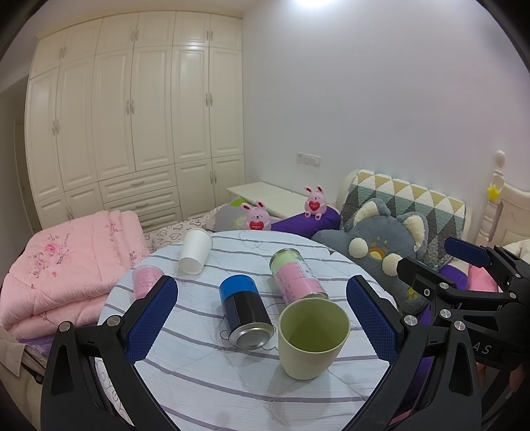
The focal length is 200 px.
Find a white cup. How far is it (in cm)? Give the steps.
Position in the image: (197, 244)
Endpoints: (182, 246), (207, 256)
Apparent span = √((207 − 182)² + (256 − 246)²) = 27 px
Real span ≈ 5.7 cm
Depth = focal length × real span / apparent span = 200 × 5.7 / 27 = 42.2 cm
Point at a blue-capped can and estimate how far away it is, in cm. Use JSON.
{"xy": [251, 328], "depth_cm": 23.4}
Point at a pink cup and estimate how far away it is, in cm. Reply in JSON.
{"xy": [146, 276], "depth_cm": 31.5}
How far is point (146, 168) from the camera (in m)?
1.644
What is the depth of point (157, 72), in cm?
135.8
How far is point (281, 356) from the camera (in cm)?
19.3
